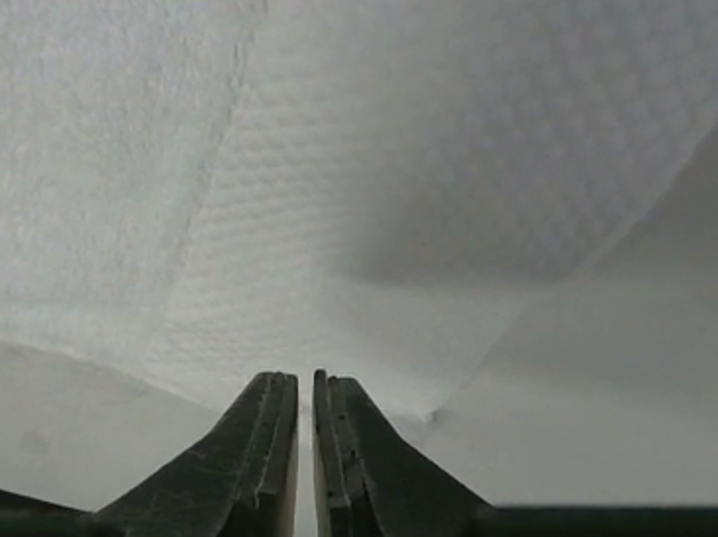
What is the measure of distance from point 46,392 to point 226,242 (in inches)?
3.99

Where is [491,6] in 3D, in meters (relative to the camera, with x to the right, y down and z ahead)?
(0.019, -0.038, 0.115)

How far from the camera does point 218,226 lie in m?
0.159

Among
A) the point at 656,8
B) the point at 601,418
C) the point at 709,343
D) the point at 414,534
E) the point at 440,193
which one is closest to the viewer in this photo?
the point at 414,534

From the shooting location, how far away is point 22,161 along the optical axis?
0.150m

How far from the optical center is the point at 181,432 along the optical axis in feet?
0.777

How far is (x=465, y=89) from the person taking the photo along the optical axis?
0.415 ft

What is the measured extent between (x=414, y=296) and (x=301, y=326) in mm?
30

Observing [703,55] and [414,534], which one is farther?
[703,55]

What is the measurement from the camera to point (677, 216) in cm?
14.4

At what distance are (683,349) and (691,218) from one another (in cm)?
4.3

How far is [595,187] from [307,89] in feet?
0.177

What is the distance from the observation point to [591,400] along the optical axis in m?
0.195

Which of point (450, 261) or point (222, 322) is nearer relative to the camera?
point (450, 261)

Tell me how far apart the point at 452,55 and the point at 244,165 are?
0.147 feet

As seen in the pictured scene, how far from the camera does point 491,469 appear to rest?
231 mm

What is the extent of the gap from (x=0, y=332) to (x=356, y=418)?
0.131m

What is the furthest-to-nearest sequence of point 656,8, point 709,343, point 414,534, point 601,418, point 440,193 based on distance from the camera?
point 601,418, point 709,343, point 440,193, point 656,8, point 414,534

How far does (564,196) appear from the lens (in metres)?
0.143

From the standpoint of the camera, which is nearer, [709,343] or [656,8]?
[656,8]

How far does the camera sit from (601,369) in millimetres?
184

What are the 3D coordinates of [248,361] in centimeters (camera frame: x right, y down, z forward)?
(-2.9, 2.4, 20.0)

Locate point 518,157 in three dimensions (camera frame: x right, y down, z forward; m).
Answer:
(0.028, -0.019, 0.137)
